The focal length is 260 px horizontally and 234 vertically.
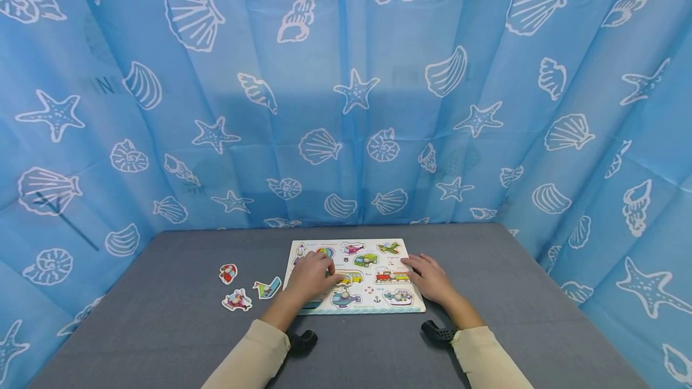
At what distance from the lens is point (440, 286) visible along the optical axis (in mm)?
498

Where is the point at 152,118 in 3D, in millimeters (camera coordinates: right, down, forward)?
(-415, -183, 564)

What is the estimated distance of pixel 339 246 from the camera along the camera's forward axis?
67.8 centimetres

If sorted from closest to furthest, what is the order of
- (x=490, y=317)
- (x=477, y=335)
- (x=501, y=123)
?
(x=477, y=335)
(x=490, y=317)
(x=501, y=123)

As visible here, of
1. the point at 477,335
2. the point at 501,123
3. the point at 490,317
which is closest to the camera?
the point at 477,335

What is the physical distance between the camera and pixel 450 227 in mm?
754

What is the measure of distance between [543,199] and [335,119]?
1.973 feet

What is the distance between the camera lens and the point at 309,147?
586 mm

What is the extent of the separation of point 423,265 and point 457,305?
116 millimetres

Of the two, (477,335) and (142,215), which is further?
(142,215)

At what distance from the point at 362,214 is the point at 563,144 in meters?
0.524

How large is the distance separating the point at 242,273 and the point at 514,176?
2.414ft

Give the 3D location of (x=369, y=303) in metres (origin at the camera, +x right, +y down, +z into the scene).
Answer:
(0.059, 0.255, 0.534)

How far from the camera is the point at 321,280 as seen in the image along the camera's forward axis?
0.513 meters

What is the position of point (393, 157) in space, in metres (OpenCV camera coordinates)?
(0.121, -0.094, 0.602)

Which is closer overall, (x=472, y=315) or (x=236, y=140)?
(x=472, y=315)

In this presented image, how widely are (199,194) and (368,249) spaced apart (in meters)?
0.477

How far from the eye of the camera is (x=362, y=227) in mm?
759

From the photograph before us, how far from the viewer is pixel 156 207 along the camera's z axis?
0.710m

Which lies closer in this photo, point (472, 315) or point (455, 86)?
point (472, 315)

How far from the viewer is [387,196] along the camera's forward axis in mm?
672

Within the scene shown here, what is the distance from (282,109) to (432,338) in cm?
57.0

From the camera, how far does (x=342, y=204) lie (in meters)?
0.686
